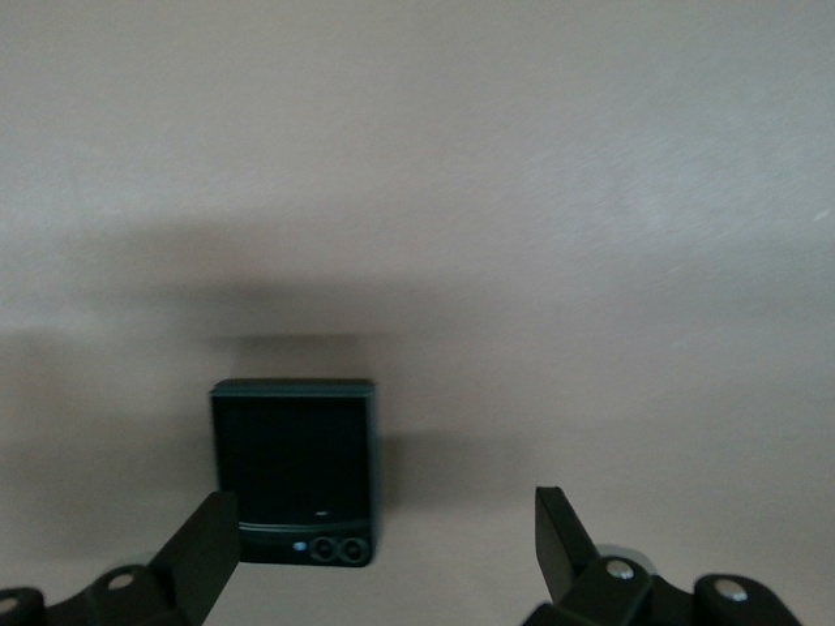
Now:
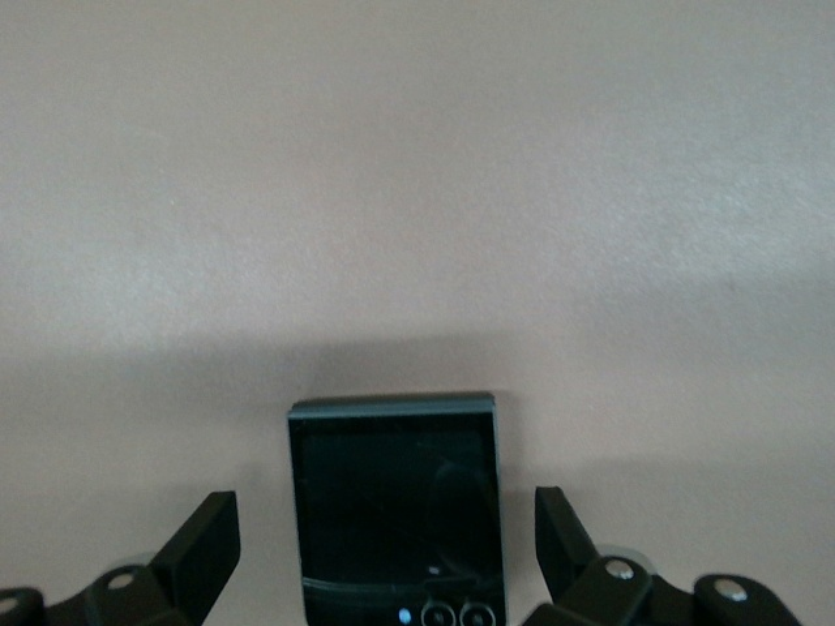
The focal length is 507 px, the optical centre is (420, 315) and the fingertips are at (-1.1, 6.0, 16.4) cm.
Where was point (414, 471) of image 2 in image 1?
[310, 438]
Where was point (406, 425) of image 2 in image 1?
[304, 404]
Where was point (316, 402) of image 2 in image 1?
[234, 382]
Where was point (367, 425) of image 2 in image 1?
[273, 403]
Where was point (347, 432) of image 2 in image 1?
[259, 407]
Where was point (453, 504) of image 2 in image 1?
[337, 464]
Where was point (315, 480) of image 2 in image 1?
[232, 443]
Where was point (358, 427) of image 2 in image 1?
[267, 403]
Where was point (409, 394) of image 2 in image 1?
[311, 378]
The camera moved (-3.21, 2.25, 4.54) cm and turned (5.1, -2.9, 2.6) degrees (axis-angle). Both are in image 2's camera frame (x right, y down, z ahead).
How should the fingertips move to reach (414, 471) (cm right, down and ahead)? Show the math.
Same point in image 1: (310, 438)
Lens distortion: small
Without the rotation = (310, 438) rotated by (-5.1, 2.9, -2.6) degrees = (341, 490)
Shift in x = 341 - 414 = -73 px
Pixels from centre = 341 - 420 = -79 px
Depth = (focal length * move right - pixels from centre * move ahead) / shift = (507 * (-3.21) - (-79) * 4.54) / (-73) = (-1627.47 - (-358.66)) / (-73) = -1268.81 / (-73) = 17.4 cm
Right of the camera = (x - centre x) * depth / focal length = (414 - 420) * 17.4 / 507 = -0.2 cm
Down from the camera = (y - centre y) * depth / focal length = (471 - 315) * 17.4 / 507 = 5.4 cm
From the fingertips = (right, down, depth) - fingertips = (-0.2, 5.4, 17.4) - (-1.1, 6.0, 16.4) = (0.9, -0.6, 1.0) cm
If I closed now, would that point be between the fingertips? maybe
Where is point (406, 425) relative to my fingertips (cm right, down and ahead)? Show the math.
Same point in image 1: (304, 404)
Lens distortion: small
Without the rotation = (304, 404) rotated by (-5.1, 2.9, -2.6) degrees = (334, 455)
Shift in x = 334 - 406 = -72 px
Pixels from centre = 334 - 420 = -86 px
Depth = (focal length * move right - pixels from centre * move ahead) / shift = (507 * (-3.21) - (-86) * 4.54) / (-72) = (-1627.47 - (-390.44)) / (-72) = -1237.03 / (-72) = 17.2 cm
Right of the camera = (x - centre x) * depth / focal length = (406 - 420) * 17.2 / 507 = -0.5 cm
Down from the camera = (y - centre y) * depth / focal length = (425 - 315) * 17.2 / 507 = 3.7 cm
From the fingertips = (right, down, depth) - fingertips = (-0.5, 3.7, 17.2) - (-1.1, 6.0, 16.4) = (0.6, -2.3, 0.8) cm
If I closed now, would that point be between the fingertips? no
